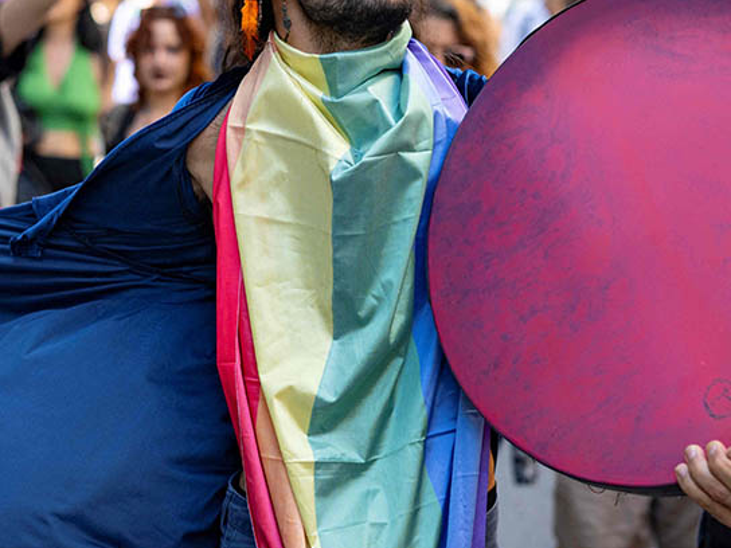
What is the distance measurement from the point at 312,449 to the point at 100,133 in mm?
4351

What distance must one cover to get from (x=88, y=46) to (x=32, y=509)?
418cm

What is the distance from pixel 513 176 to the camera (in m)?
2.26

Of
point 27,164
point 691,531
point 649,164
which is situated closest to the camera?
point 649,164

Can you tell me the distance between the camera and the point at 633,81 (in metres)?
2.17

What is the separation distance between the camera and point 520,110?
2.28m

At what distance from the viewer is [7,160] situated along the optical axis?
454 centimetres

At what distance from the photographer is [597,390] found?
2155 millimetres

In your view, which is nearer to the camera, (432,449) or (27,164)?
(432,449)

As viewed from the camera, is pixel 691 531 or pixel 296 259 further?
pixel 691 531

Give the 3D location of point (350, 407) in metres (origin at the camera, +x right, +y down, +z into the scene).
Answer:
(-0.02, 0.19, 2.30)

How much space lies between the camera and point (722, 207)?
2.08 m

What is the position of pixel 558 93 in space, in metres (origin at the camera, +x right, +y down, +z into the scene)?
(0.27, -0.25, 2.24)

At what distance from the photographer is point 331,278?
234 cm

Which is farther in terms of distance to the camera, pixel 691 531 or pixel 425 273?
pixel 691 531

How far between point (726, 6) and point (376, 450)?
2.59 feet

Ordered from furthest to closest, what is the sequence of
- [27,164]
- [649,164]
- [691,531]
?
[27,164] → [691,531] → [649,164]

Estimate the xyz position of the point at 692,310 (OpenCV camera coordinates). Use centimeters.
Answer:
(43, 5, 209)

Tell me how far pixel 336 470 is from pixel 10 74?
2509 millimetres

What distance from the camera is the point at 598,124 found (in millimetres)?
2203

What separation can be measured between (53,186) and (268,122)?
147 inches

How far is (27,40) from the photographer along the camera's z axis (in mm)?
4373

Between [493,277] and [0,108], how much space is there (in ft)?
8.52
